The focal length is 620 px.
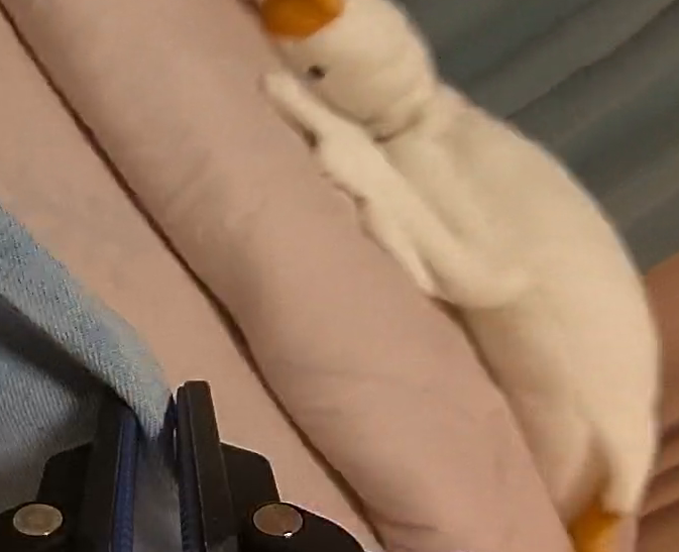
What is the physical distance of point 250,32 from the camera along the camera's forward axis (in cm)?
51.8

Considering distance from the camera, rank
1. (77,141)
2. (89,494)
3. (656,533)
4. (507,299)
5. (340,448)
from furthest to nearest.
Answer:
(656,533) → (507,299) → (340,448) → (77,141) → (89,494)

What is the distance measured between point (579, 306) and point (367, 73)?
0.304m

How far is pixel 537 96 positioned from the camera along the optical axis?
107.5 cm

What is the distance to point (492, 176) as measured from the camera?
61.2 cm

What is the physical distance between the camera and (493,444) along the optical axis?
0.495m

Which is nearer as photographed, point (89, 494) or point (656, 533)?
point (89, 494)

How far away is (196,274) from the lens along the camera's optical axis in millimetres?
392

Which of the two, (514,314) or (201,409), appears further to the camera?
(514,314)

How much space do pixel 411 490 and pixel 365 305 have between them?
13.2 centimetres

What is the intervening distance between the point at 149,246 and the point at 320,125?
18.2cm

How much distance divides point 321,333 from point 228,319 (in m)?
0.062

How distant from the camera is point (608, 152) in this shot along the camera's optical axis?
1.077 meters

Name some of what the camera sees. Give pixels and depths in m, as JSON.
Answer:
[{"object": "quilt", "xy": [265, 236], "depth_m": 0.384}, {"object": "goose", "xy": [467, 206], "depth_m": 0.576}]

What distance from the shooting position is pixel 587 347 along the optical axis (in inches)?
22.14

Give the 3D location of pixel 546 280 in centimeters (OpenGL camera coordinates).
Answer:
(19.4, -0.5, -55.7)

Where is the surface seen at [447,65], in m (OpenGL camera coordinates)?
(0.218, 0.384, -1.118)

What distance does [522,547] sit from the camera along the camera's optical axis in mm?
471
